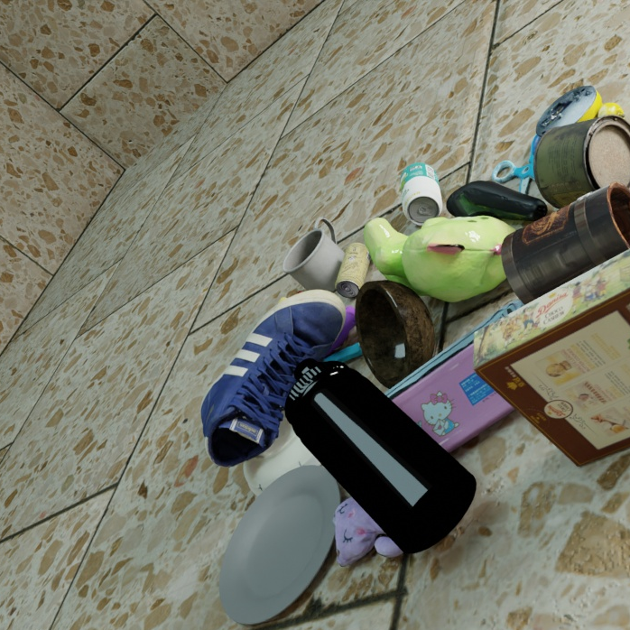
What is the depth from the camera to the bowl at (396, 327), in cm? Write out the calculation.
Opposite edges: (388, 280), (388, 388)
Actual size parallel to the image plane ≈ 11.9 cm
Size in pixels = 388 - 280 = 108 px
Focal length ≈ 830 px
Depth = focal length * actual size / size in pixels = 830 * 11.9 / 108 = 91.5 cm
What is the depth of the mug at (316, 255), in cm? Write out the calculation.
Opposite edges: (322, 217), (322, 289)
Actual size parallel to the image plane ≈ 10.8 cm
Size in pixels = 289 - 217 = 72 px
Depth = focal length * actual size / size in pixels = 830 * 10.8 / 72 = 124.5 cm
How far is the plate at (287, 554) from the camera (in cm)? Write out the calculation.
Opposite edges: (324, 468), (233, 621)
Actual size parallel to the image plane ≈ 18.8 cm
Size in pixels = sqrt((324 - 233)^2 + (621 - 468)^2) = 178 px
Depth = focal length * actual size / size in pixels = 830 * 18.8 / 178 = 87.7 cm
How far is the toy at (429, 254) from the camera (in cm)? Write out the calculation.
Opposite edges: (363, 232), (515, 230)
Actual size parallel to the image plane ≈ 17.1 cm
Size in pixels = sqrt((515 - 363)^2 + (232 - 230)^2) = 152 px
Depth = focal length * actual size / size in pixels = 830 * 17.1 / 152 = 93.4 cm
